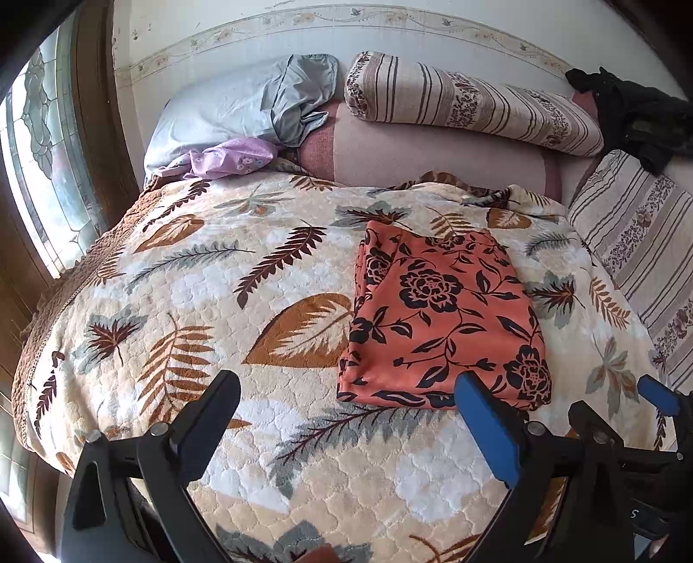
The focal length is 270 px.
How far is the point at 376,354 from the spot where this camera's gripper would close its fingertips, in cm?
11.6

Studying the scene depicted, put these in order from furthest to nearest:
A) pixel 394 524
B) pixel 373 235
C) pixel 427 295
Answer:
1. pixel 373 235
2. pixel 427 295
3. pixel 394 524

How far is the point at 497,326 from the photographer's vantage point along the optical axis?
0.261 meters

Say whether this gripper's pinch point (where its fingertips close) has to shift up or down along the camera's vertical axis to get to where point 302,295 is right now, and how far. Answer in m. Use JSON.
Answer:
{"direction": "up", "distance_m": 0.038}

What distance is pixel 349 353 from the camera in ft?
0.793

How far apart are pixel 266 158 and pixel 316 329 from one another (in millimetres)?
481

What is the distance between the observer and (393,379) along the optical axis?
226 millimetres

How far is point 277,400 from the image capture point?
24.8 centimetres

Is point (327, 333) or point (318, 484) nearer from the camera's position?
point (318, 484)

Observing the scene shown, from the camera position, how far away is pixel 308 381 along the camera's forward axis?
266 millimetres

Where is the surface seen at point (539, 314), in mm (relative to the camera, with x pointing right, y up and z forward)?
(306, -27, 338)

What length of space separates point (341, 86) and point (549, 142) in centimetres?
65.3

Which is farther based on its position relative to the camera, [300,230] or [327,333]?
[300,230]

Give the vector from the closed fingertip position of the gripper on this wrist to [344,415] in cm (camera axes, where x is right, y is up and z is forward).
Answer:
(-0.1, -7.8, 10.8)

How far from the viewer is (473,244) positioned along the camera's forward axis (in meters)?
0.367

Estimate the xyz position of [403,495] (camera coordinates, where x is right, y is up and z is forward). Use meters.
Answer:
(0.051, -0.174, 0.182)

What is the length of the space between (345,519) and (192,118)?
98.6 cm

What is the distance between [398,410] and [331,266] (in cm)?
23.4

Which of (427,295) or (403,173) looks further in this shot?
(403,173)

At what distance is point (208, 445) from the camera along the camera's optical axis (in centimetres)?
7.3

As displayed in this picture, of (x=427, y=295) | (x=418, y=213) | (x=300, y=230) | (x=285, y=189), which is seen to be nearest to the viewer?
(x=427, y=295)

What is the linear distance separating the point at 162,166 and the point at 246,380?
27.92 inches

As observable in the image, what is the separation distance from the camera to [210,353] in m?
0.281

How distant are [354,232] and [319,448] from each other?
1.153ft

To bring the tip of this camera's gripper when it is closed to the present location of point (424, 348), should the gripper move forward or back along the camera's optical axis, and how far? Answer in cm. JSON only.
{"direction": "forward", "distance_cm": 11.6}

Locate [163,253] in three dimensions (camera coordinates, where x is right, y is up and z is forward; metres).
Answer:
(-0.354, 0.087, 0.423)

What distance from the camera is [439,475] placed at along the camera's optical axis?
19.2 centimetres
